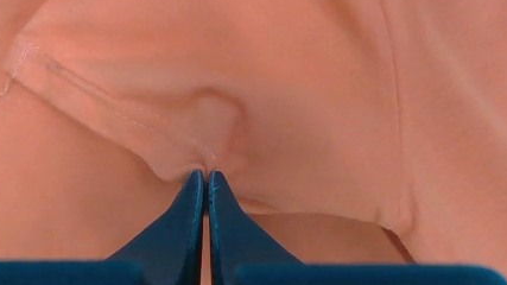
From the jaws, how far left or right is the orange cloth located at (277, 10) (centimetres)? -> right by 3.0
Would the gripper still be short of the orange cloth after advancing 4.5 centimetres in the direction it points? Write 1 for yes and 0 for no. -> 1
